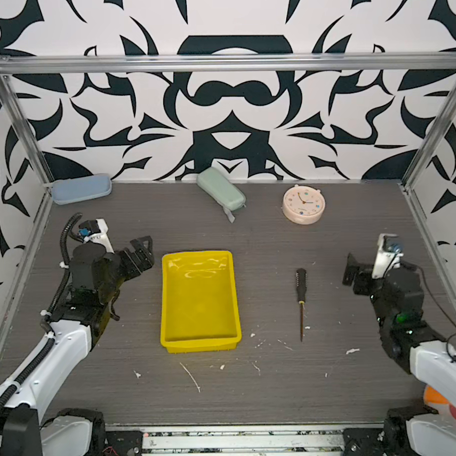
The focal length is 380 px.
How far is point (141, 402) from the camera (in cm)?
82.5
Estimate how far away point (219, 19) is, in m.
0.894
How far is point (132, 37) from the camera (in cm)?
91.9
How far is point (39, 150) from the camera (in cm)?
116.6
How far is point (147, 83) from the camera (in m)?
1.011
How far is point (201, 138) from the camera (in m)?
1.153
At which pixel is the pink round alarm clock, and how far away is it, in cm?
(303, 204), 114.2 cm
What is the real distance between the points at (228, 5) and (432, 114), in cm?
66.7
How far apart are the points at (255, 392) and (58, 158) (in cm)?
89.2
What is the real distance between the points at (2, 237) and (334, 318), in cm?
89.4
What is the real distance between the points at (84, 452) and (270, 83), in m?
0.928
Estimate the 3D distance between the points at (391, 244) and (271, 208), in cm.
47.0
